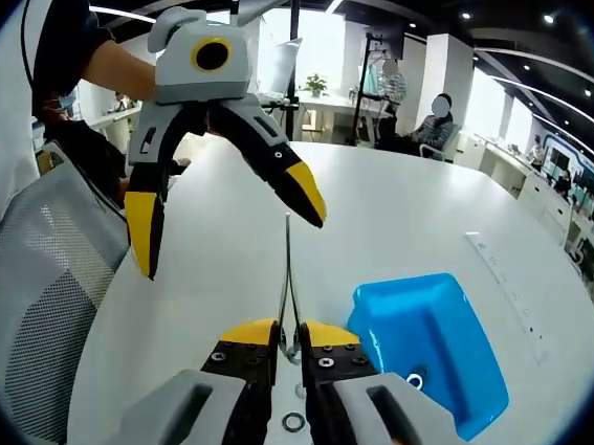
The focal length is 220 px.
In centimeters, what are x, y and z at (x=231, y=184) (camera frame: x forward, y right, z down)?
(40.8, -12.6, -7.2)

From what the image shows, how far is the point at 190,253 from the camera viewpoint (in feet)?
0.845

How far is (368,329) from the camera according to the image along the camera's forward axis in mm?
149

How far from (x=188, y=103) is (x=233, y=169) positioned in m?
0.339

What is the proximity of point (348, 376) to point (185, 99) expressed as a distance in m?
0.191

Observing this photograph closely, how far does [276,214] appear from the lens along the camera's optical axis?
1.125 ft

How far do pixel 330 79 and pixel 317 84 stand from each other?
3.476 ft

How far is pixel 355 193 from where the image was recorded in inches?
16.57

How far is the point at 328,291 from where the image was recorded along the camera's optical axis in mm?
233

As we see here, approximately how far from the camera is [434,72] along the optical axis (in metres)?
2.767

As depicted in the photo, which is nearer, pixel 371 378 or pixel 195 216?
pixel 371 378

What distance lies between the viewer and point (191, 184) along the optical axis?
40.0cm

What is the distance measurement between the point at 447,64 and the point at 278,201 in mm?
4301

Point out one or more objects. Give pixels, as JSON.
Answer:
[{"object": "tweezers", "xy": [288, 269]}]

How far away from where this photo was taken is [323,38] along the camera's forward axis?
9.637 ft

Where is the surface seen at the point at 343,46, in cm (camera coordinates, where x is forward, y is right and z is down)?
(302.4, 86.0, -318.6)

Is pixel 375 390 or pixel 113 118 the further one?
pixel 113 118

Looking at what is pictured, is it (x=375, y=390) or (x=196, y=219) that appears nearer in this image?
(x=375, y=390)
